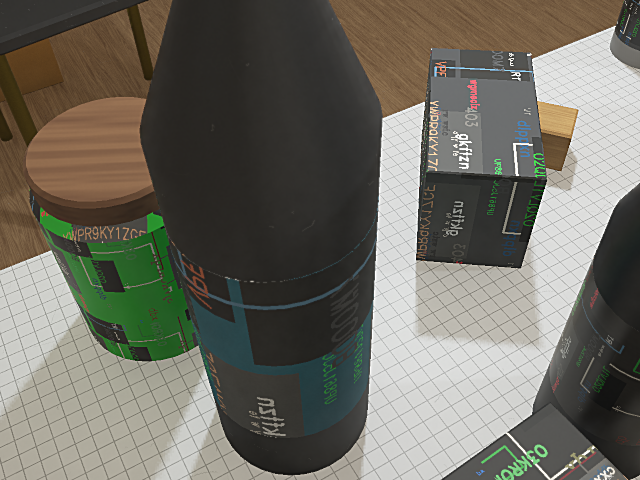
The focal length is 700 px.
> How far away does the box at column 479, row 158 sit from the point where this was shot?
37.0 cm.
> How far away does the jar at column 109, row 229 sit from the point where this was shot?
30.0 cm.
> How far away does the surface at column 509, row 449 sit from the point where this was shot?
25.8 cm.
> How far away does the surface at column 631, row 213 sit from the point where this was shot?
23.9 cm.
> How far away does the surface at column 203, row 100 sit from the point where this was shot?
18.5 cm.
> How far away does the surface at column 289, row 297 sit from the point where this was shot?
22.9 cm.
> I want to know how far the jar at column 109, row 229 is from the box at column 479, row 158.
19.2 cm.
> Estimate the distance between the camera and the surface at column 84, row 341.
38.8 cm.
